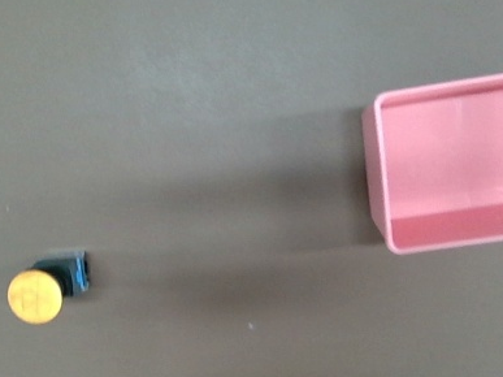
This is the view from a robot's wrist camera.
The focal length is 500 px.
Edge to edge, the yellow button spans 38 millimetres.
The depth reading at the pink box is 395 millimetres.
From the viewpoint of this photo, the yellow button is 354 millimetres away.
